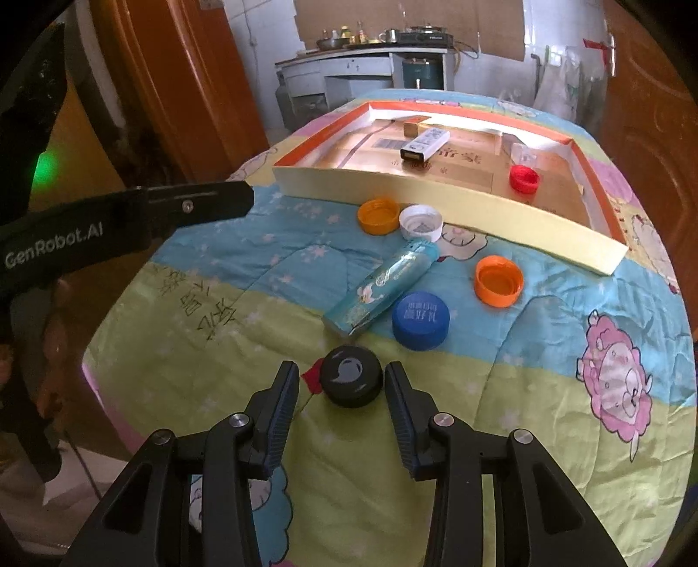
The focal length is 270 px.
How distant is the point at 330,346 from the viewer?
14.3cm

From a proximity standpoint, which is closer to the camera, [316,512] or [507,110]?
[316,512]

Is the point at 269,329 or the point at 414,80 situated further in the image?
the point at 414,80

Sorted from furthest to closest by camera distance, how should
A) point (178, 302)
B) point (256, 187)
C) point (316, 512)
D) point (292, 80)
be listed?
1. point (292, 80)
2. point (256, 187)
3. point (178, 302)
4. point (316, 512)

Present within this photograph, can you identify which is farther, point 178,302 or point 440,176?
point 440,176

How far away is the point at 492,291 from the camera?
0.139 metres

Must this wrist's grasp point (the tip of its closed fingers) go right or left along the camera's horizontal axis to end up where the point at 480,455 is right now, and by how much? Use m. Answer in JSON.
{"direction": "right", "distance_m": 0.037}

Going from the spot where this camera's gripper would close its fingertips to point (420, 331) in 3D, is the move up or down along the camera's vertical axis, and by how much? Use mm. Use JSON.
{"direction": "up", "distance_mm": 21}

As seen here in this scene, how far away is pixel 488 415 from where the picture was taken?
10.5 centimetres

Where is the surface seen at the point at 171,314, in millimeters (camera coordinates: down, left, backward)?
(12, 132, -175)

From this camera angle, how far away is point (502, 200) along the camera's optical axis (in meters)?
0.143

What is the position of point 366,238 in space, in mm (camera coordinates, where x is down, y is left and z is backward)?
(-43, -16, -187)

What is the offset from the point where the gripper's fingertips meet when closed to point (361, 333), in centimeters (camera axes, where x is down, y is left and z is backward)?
(-1.8, -0.8, -1.2)

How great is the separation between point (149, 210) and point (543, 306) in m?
0.193

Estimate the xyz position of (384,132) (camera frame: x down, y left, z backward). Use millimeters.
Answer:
(-209, -50, -290)

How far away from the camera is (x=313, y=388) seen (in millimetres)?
131

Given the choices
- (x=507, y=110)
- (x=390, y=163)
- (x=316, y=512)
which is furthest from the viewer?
(x=507, y=110)

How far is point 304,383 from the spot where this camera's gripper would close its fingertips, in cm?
2.3

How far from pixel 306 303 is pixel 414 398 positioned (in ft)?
0.308

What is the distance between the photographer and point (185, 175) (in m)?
0.258

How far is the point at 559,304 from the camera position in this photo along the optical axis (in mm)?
127

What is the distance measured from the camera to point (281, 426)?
0.278 ft

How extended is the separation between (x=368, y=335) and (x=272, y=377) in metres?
0.056

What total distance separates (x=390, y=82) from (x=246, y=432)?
6.934 ft

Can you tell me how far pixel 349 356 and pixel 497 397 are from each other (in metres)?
0.076

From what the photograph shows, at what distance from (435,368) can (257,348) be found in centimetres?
9.9

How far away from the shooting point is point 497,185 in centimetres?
19.7
